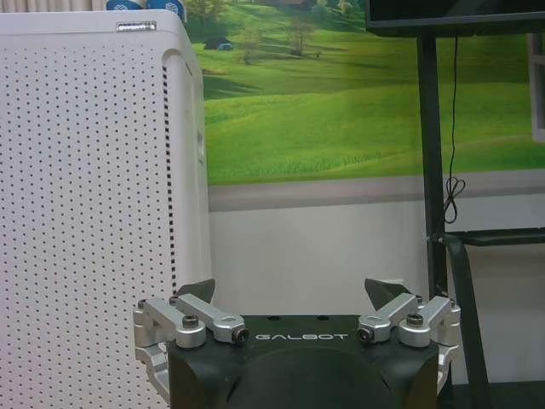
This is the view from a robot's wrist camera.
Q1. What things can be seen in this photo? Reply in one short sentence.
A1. A white perforated cabinet-like unit, a black metal stand with a screen, a dangling black cable, a green landscape picture and a black and silver gripper are in view.

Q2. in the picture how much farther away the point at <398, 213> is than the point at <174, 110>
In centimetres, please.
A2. 50.2 cm

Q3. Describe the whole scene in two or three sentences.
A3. A black gripper with silver metal linkages reaches into an indoor space from the bottom of the view. A tall white unit covered in small holes stands on the left, and a black metal frame stands on the right. Behind them is a pale wall with a large picture of green grassy hills.

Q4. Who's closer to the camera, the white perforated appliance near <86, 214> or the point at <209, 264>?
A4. the white perforated appliance near <86, 214>

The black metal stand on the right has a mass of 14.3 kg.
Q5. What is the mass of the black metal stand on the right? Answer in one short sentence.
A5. The black metal stand has a mass of 14.3 kg.

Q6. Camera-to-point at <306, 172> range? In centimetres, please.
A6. 111.0 cm

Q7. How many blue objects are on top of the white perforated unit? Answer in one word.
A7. Two

